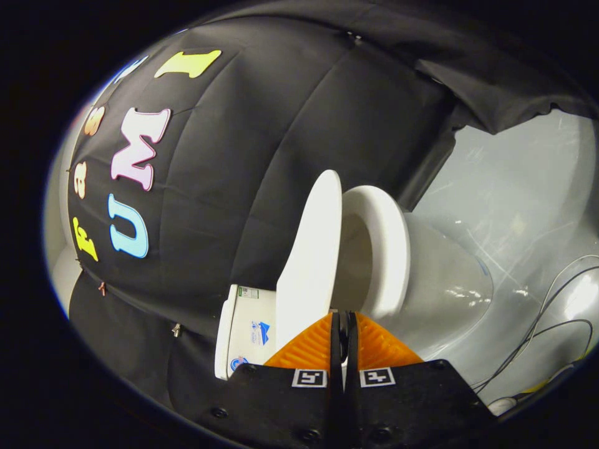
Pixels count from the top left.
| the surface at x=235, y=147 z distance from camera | 612mm |
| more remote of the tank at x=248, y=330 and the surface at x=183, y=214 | The surface at x=183, y=214 |
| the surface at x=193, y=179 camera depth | 653mm |
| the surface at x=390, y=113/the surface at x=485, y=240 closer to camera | The surface at x=485, y=240 |
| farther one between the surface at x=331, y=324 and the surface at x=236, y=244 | The surface at x=236, y=244 |
